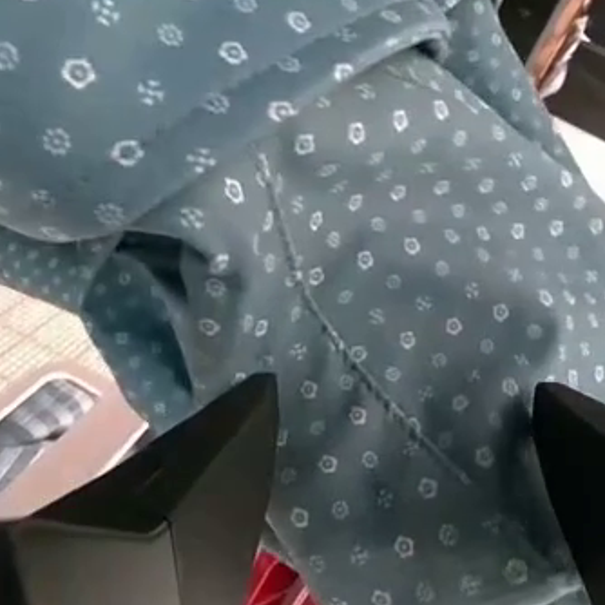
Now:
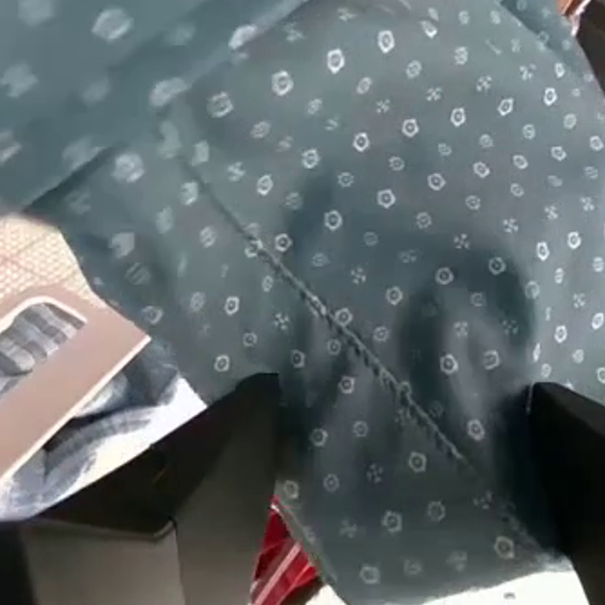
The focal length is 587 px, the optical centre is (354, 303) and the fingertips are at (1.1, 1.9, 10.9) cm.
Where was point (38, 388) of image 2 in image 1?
[56, 465]
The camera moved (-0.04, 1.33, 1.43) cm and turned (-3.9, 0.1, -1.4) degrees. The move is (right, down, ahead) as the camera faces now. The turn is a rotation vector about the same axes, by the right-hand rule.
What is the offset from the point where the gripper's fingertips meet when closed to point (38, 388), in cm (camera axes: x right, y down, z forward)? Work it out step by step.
In image 1: (56, 465)
Lens distortion: small
Without the rotation = (56, 465) rotated by (3.9, -0.1, 1.4) degrees = (56, 416)
Shift in y = 416 - 388 = 28 px
Pixels from centre = 416 - 303 = 113 px
Depth = (focal length * move down - pixels from centre * move ahead) / shift = (587 * 1.33 - 113 * 1.43) / 28 = (780.71 - 161.59) / 28 = 619.12 / 28 = 22.1 cm
Right of the camera = (x - centre x) * depth / focal length = (38 - 354) * 22.1 / 587 = -11.9 cm
Down from the camera = (y - centre y) * depth / focal length = (388 - 303) * 22.1 / 587 = 3.2 cm
Offset = (right, down, depth) - fingertips = (-11.9, 3.2, 22.1) - (1.1, 1.9, 10.9) = (-13.0, 1.3, 11.2) cm
Between the fingers? no
